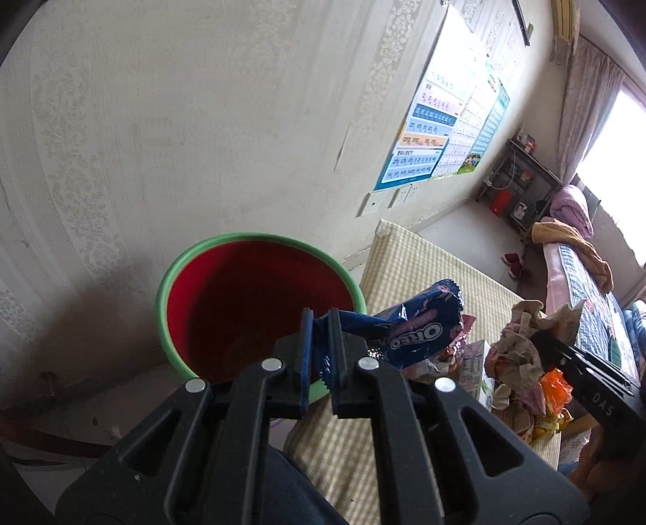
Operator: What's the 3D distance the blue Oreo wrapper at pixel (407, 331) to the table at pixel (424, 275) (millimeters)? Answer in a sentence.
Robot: They're about 295 millimeters apart.
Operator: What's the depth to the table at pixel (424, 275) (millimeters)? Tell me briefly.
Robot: 419 millimeters from the camera.
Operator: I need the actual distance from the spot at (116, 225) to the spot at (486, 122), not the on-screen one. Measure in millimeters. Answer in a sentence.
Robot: It comes to 1496 millimeters.
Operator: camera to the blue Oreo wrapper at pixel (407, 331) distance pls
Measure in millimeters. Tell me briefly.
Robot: About 153 millimeters.
